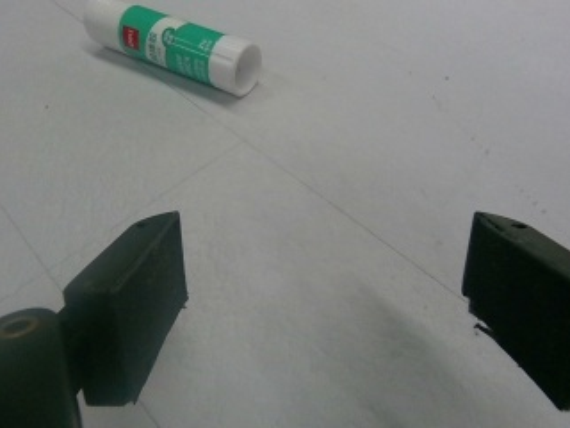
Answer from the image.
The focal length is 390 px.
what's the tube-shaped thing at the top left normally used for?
sticking paper together

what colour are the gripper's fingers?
black or very dark grey

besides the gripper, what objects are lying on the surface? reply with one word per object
glue

The glue stick @ [170, 47] — depth in m? Answer in JSON.
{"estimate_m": 0.185}

